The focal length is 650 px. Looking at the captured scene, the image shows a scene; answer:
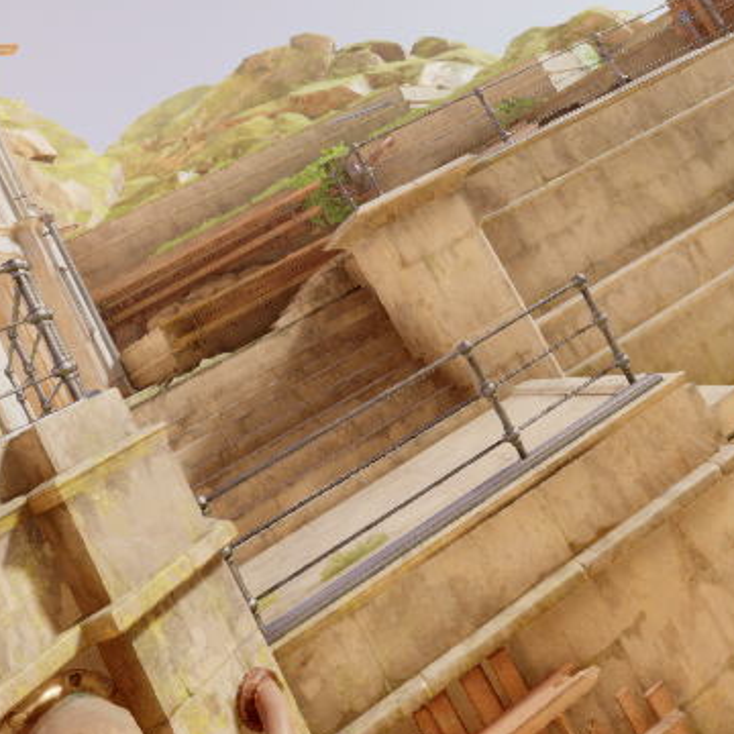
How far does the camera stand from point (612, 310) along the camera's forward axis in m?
8.51

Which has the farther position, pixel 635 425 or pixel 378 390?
pixel 378 390

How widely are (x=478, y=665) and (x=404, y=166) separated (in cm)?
1301

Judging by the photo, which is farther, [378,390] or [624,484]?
[378,390]

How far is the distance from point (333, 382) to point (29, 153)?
647 inches

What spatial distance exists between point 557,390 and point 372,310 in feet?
11.5

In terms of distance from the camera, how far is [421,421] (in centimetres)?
747

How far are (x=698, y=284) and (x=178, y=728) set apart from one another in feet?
26.4

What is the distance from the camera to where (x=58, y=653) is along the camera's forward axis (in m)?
3.22

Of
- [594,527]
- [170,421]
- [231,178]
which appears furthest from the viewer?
[231,178]

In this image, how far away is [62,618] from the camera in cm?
337

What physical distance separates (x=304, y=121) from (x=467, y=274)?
19089mm

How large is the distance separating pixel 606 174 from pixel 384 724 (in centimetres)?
719

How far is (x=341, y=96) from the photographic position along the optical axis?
24618 mm

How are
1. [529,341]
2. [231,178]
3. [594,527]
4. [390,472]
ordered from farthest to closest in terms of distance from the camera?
[231,178], [529,341], [390,472], [594,527]

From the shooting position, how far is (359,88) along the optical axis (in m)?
24.8

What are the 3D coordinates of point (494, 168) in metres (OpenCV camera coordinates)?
(1.64, -2.64, 8.38)

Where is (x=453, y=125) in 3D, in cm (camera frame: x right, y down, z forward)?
(215, -611, 1580)

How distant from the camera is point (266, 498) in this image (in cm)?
695

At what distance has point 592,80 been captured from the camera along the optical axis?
545 inches

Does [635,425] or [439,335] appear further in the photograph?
[439,335]

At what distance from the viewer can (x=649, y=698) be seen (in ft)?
16.9

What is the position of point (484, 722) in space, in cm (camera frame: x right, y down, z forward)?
(73, 225, 485)
